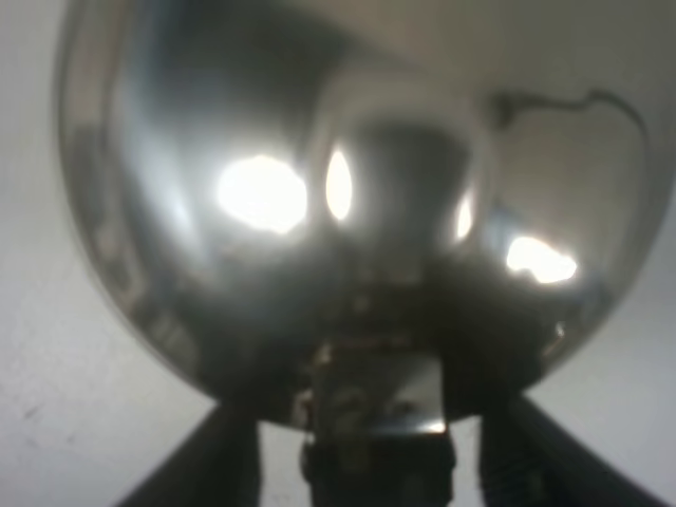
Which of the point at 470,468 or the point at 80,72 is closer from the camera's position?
the point at 80,72

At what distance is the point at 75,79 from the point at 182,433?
0.316ft

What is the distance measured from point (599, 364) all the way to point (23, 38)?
17.5 cm

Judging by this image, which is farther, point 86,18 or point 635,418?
point 635,418

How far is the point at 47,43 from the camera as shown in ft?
0.52

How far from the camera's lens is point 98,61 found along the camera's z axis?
157 mm

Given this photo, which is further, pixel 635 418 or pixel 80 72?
pixel 635 418

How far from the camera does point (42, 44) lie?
0.16 m

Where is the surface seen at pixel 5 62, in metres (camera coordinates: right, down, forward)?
(-0.081, -0.047, 0.157)

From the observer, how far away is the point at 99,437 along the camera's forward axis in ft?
0.58

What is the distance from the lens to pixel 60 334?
6.71 inches

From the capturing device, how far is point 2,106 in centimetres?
15.9

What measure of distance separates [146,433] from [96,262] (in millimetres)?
49

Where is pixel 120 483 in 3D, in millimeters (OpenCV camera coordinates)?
(-60, 63, 179)

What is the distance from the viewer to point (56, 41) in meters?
0.16

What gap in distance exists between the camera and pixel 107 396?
0.17 metres

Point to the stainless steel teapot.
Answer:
(348, 210)

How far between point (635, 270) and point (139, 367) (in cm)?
14.0
